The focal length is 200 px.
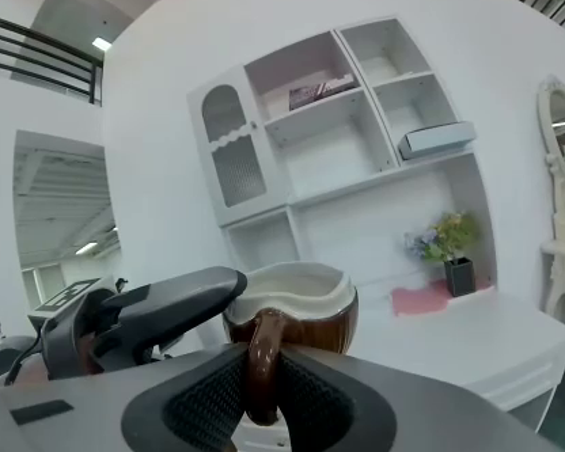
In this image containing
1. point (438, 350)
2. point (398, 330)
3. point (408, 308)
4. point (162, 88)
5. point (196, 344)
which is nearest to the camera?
point (438, 350)

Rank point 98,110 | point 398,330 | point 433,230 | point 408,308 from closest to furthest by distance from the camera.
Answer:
1. point 398,330
2. point 408,308
3. point 433,230
4. point 98,110

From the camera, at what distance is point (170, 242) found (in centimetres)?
123.8

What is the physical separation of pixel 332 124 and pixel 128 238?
1618 mm

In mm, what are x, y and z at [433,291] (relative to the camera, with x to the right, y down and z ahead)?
(639, 263, 733)

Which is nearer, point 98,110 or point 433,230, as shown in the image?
point 433,230

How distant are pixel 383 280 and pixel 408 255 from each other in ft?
0.53

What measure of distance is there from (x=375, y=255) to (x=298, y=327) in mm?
916

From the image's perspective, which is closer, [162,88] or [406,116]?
[406,116]

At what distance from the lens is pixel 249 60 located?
784mm

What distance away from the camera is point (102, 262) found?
13.508 ft

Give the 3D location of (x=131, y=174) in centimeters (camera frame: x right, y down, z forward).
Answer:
(-116.5, -41.9, 134.9)

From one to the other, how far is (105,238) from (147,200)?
4030 mm

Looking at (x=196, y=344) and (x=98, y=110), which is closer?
(x=196, y=344)

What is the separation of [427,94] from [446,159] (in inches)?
13.31

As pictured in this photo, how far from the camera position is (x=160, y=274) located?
1273 millimetres

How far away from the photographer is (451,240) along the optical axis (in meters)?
0.70

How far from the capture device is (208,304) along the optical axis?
0.10m

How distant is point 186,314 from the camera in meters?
0.10

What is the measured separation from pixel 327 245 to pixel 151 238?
1188 mm

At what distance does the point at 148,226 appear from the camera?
1.30m

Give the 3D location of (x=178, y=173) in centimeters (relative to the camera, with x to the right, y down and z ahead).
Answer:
(-65.7, -34.6, 120.3)

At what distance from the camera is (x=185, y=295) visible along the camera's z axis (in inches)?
3.91
